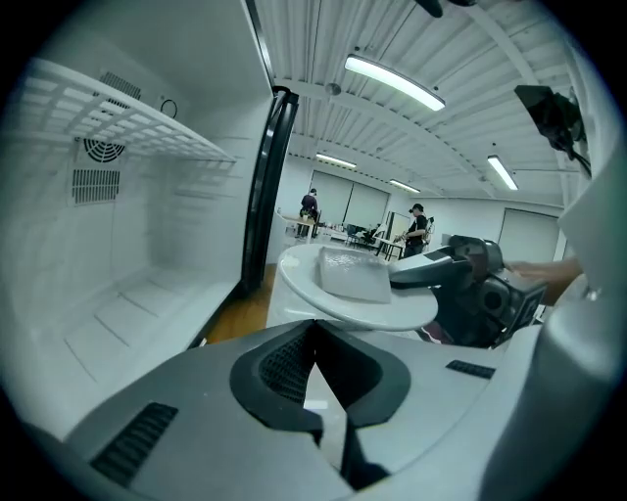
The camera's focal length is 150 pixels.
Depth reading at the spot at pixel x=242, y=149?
305mm

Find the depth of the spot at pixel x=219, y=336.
244mm

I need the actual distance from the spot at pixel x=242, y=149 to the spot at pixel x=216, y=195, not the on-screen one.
133mm

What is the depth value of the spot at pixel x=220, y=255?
354mm

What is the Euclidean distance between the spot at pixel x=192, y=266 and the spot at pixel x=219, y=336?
194mm

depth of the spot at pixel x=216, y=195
312mm

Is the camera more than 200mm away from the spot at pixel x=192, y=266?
yes

